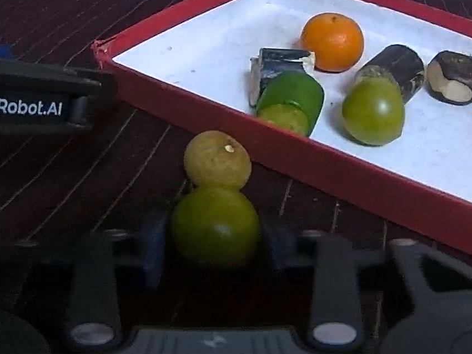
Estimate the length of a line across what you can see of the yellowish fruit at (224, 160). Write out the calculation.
Physical size ≈ 2.9 cm
Endpoints: (183, 157), (250, 162)
Size in the image = √((250 - 183)² + (162 - 157)²) = 67 px
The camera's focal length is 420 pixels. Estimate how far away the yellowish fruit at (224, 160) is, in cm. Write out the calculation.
Distance = focal length × physical size / size in the image = 420 × 2.9 / 67 = 18.2 cm
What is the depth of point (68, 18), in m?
0.358
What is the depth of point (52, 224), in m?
0.169
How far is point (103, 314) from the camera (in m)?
0.063
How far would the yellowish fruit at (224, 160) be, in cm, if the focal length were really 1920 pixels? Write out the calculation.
Distance = focal length × physical size / size in the image = 1920 × 2.9 / 67 = 83.1 cm
